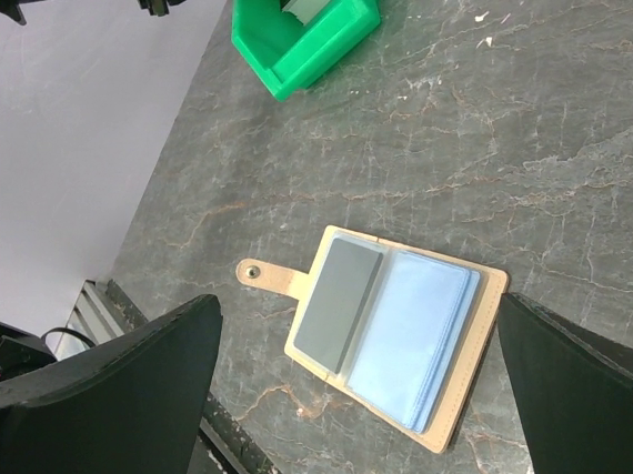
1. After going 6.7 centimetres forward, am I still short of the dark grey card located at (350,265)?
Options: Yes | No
Yes
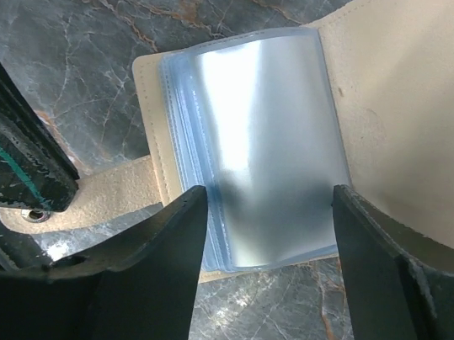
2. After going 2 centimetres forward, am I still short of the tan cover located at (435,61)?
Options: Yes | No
Yes
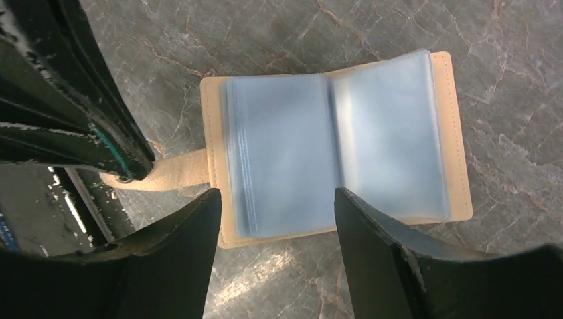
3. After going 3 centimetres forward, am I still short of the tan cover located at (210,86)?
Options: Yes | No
Yes
